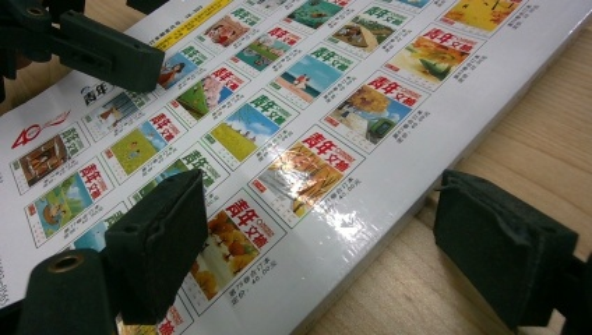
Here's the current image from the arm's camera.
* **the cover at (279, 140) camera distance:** 11.7cm
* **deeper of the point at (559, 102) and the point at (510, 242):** the point at (559, 102)
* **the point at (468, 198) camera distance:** 7.3cm
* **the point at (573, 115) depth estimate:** 11.5cm
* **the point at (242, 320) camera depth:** 7.7cm
